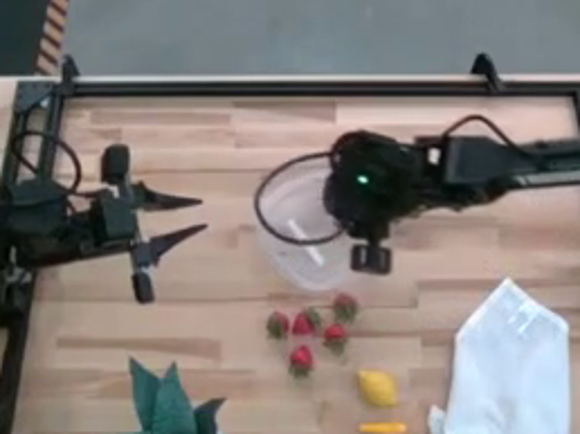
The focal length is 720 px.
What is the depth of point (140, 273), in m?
0.810
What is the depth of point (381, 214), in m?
0.903
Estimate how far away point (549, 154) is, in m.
0.737
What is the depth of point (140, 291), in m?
0.806
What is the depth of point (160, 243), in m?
0.830
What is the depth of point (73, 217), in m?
0.818
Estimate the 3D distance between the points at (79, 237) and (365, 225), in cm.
35.4
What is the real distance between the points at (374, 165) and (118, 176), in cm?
29.4
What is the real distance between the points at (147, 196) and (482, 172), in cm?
37.9
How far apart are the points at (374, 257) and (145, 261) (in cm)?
28.6
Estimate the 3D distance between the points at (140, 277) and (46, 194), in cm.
14.2
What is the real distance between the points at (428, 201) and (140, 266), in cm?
34.0
